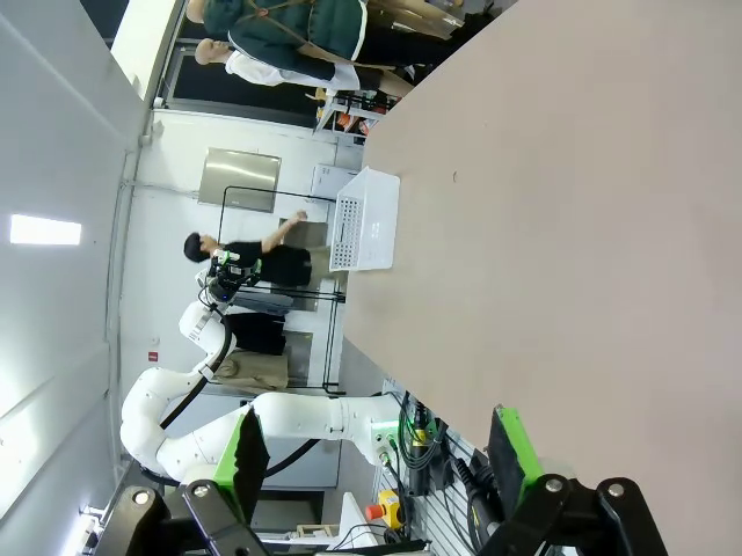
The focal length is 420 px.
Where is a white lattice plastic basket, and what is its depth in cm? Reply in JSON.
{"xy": [364, 231], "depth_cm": 81.1}
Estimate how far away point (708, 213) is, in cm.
22.7
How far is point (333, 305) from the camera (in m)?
4.198
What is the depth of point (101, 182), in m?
2.942
